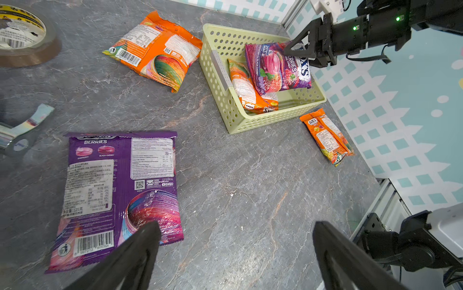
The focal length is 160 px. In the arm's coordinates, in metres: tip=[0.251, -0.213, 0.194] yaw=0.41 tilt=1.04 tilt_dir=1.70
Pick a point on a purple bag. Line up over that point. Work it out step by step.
Purple bag: at (278, 73)
Spot straight below the gripper: (182, 234)
Error right in the image ≈ 0.160 m
Error up in the image ≈ 0.310 m
Image right, in the arm's axes = (cos(yaw), sin(yaw)) = (cos(0.41), sin(0.41)) = (0.917, 0.399)
Image up, in the arm's axes = (-sin(yaw), cos(yaw)) = (-0.399, 0.917)
Move = error right · image right + error up · image up = 0.160 · (0.917, 0.399) + 0.310 · (-0.399, 0.917) = (0.023, 0.348) m
Target = tip + move = (0.251, -0.213) + (0.023, 0.348) = (0.274, 0.135) m
Length of the move = √(0.023² + 0.348²) = 0.349 m
Lined up already (within 0.02 m)? 0.349 ≥ 0.02, so no
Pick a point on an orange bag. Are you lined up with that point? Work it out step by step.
Orange bag: at (158, 48)
Spot straight below the gripper: (182, 234)
Error right in the image ≈ -0.095 m
Error up in the image ≈ 0.294 m
Image right, in the arm's axes = (cos(yaw), sin(yaw)) = (cos(0.41), sin(0.41)) = (0.917, 0.399)
Image up, in the arm's axes = (-sin(yaw), cos(yaw)) = (-0.399, 0.917)
Move = error right · image right + error up · image up = -0.095 · (0.917, 0.399) + 0.294 · (-0.399, 0.917) = (-0.204, 0.232) m
Target = tip + move = (0.251, -0.213) + (-0.204, 0.232) = (0.047, 0.019) m
Length of the move = √((-0.204)² + 0.232²) = 0.309 m
Lined up (within 0.02 m)? 0.309 ≥ 0.02, so no
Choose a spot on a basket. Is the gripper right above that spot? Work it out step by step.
Basket: at (224, 40)
Spot straight below the gripper: (182, 234)
Error right in the image ≈ 0.029 m
Error up in the image ≈ 0.369 m
Image right, in the arm's axes = (cos(yaw), sin(yaw)) = (cos(0.41), sin(0.41)) = (0.917, 0.399)
Image up, in the arm's axes = (-sin(yaw), cos(yaw)) = (-0.399, 0.917)
Move = error right · image right + error up · image up = 0.029 · (0.917, 0.399) + 0.369 · (-0.399, 0.917) = (-0.121, 0.350) m
Target = tip + move = (0.251, -0.213) + (-0.121, 0.350) = (0.130, 0.137) m
Length of the move = √((-0.121)² + 0.350²) = 0.370 m
Lined up (within 0.02 m)? 0.370 ≥ 0.02, so no
